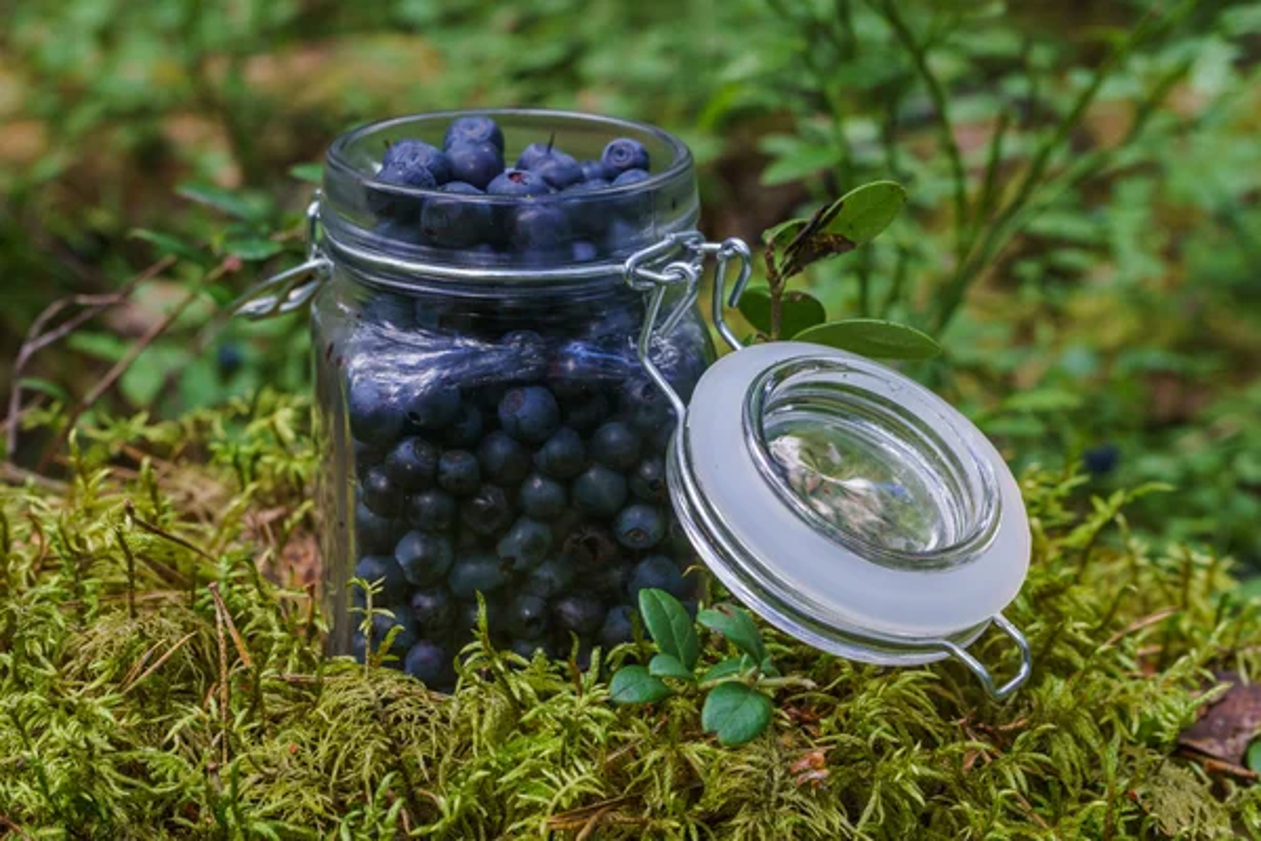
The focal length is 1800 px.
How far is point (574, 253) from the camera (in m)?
0.30
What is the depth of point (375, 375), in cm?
30.2
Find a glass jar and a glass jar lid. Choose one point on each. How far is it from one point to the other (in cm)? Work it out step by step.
Glass jar: at (612, 427), depth ≈ 29.9 cm
Glass jar lid: at (848, 503), depth ≈ 30.2 cm
Gap across the image ≈ 4.2 cm
Depth gap = 30.2 - 29.9 = 0.3 cm
Straight-line distance = sqrt(gap across the image^2 + depth gap^2) = sqrt(4.2^2 + 0.3^2) = 4.2 cm
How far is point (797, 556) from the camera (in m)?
0.27
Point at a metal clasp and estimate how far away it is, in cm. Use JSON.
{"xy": [690, 284], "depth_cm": 30.5}
